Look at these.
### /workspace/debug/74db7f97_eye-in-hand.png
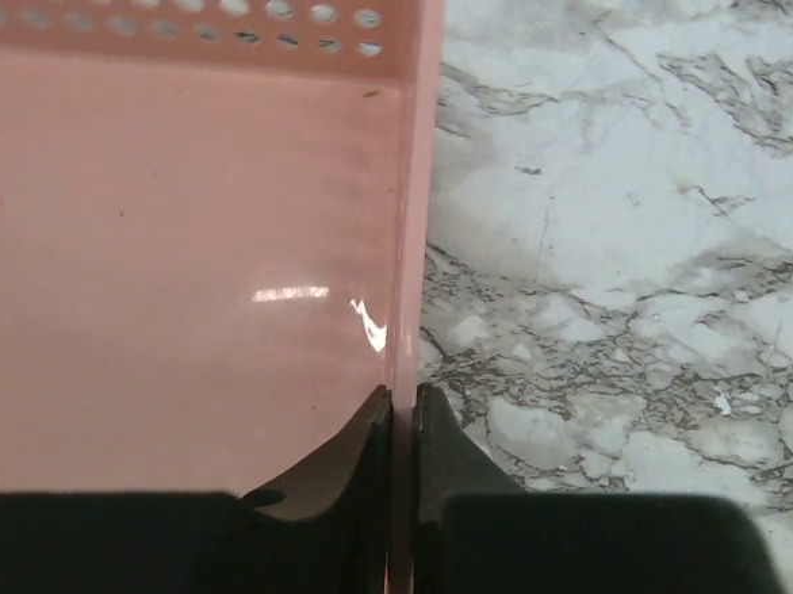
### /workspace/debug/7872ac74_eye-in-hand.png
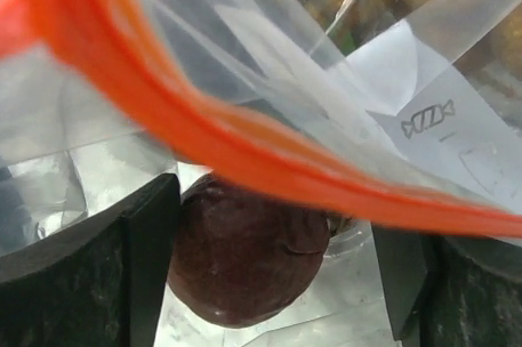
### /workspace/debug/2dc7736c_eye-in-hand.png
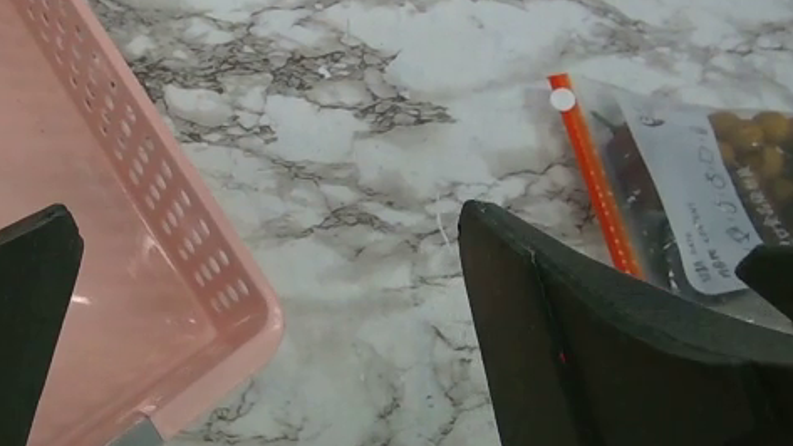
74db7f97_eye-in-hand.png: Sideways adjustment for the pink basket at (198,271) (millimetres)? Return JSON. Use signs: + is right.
{"right_mm": -88}
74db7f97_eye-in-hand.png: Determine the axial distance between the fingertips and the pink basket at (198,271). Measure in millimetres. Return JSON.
{"answer_mm": 77}
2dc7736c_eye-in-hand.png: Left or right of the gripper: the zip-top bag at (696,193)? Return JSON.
{"answer": "right"}
